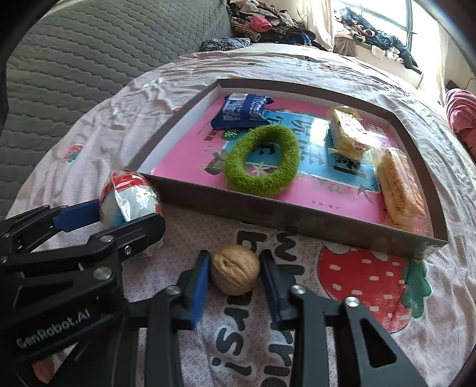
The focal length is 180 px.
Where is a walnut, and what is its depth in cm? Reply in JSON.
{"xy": [235, 266], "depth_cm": 10.4}
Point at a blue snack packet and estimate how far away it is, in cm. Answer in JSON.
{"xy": [242, 110], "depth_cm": 19.1}
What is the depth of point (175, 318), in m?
0.063
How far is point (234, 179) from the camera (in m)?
0.136
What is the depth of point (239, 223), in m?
0.141
